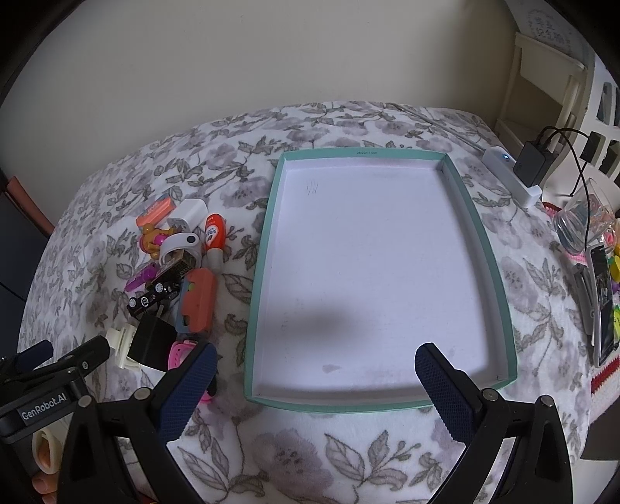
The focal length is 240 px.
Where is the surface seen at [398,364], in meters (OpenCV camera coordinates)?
(0.071, 0.077, 0.184)

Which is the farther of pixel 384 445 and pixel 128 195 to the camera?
pixel 128 195

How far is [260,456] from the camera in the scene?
6.19 inches

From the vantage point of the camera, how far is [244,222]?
0.279 m

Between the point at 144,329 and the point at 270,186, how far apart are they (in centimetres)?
23.5

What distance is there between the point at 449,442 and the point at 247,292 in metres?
0.243

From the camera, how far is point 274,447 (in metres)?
0.161

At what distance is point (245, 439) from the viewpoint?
166 millimetres

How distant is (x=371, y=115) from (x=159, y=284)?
1.463 ft

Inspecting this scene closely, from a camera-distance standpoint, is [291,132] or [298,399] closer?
[298,399]

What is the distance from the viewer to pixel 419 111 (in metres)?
0.382

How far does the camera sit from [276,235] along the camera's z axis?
0.850ft

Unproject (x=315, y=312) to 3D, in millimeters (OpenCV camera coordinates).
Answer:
(1, 36, 214)

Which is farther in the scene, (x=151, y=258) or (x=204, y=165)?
(x=204, y=165)

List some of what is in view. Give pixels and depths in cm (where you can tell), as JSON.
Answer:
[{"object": "power strip", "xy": [511, 174]}, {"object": "empty teal-rimmed white tray", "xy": [267, 247], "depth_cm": 23.2}, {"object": "jar", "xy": [586, 217]}, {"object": "phone", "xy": [603, 302]}]

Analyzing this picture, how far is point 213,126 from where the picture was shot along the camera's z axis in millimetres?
437

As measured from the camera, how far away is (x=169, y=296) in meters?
0.224

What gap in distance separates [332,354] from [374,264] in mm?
95
